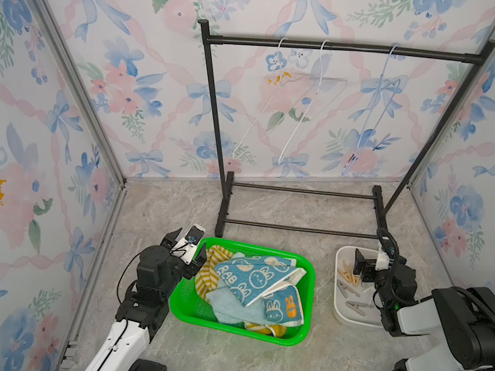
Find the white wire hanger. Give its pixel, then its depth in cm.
(297, 163), 121.8 cm
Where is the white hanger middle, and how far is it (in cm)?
(320, 87), 97.5 cm
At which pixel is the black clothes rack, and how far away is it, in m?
(222, 222), 1.084 m
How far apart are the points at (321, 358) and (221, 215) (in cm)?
56.5
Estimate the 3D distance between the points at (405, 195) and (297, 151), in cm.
46.9
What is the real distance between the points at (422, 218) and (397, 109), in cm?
43.4
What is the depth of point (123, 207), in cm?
116.9
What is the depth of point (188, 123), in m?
1.076
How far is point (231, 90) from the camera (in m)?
0.988
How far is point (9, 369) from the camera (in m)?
0.700
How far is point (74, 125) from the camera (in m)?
0.960
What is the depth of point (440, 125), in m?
0.796
